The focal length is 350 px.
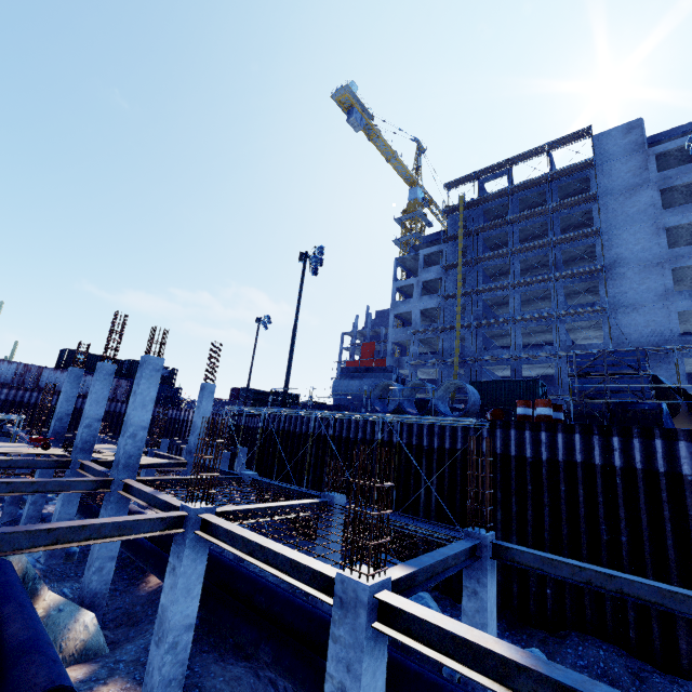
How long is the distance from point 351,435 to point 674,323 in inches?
1185

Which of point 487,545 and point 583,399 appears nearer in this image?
point 487,545

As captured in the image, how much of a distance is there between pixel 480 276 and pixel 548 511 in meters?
33.8

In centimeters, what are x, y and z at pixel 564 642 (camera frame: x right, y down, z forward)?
(635, 860, 1003)

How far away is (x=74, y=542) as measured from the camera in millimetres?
6512

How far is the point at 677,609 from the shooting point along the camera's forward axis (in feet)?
21.1

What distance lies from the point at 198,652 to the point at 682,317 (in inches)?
1650

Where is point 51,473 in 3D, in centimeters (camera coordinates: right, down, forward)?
(-1492, 643, 1752)

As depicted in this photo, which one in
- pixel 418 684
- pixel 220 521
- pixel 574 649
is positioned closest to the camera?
pixel 418 684

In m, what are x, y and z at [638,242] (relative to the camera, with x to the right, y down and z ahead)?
(26.98, -9.53, 31.92)

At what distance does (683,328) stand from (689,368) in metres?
4.02

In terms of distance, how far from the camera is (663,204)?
34406mm

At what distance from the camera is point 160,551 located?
12672mm

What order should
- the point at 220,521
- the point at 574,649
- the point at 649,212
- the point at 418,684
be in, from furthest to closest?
the point at 649,212
the point at 574,649
the point at 220,521
the point at 418,684

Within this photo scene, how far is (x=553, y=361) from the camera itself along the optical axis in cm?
3381

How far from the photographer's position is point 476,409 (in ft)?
49.6

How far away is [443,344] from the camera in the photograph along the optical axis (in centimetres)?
4169

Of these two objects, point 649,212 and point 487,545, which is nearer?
point 487,545

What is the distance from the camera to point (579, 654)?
376 inches

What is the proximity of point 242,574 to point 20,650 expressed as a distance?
4.87 meters

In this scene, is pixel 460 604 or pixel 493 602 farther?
pixel 460 604

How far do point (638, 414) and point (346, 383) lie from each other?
48.9ft

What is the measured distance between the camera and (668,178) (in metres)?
31.7
